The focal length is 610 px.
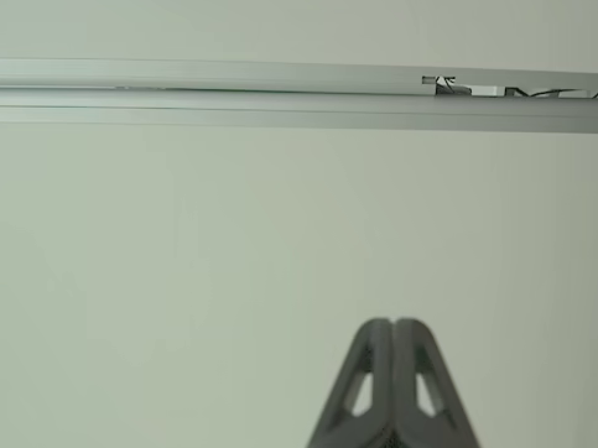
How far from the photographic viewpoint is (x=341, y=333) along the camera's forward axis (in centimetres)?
83.4

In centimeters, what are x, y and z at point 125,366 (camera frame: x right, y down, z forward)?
(-25.1, 21.1, 91.8)

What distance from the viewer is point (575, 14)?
2.004ft

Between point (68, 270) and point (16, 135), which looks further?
point (68, 270)

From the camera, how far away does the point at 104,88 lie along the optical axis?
29.12 inches

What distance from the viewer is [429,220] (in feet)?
2.42

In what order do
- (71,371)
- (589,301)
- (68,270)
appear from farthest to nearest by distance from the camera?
1. (71,371)
2. (68,270)
3. (589,301)

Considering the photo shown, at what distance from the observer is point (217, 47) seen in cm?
68.6

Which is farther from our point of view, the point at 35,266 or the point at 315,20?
the point at 35,266

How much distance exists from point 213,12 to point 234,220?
236mm

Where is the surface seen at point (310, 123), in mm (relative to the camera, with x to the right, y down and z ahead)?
(15, -112, 706)

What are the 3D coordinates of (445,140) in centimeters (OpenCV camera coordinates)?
(16.6, -9.6, 69.0)

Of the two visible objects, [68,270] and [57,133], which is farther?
[68,270]

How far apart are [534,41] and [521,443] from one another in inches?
23.86

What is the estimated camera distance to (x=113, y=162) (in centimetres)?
76.6

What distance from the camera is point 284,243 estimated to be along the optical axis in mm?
780

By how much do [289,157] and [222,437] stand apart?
49.1 cm

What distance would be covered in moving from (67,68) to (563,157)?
1.835 ft

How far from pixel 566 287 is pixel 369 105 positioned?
1.141ft

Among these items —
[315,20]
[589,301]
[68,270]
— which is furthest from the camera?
[68,270]

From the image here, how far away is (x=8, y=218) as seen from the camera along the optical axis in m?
0.82

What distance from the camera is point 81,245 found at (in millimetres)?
827

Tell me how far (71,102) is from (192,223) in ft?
0.61
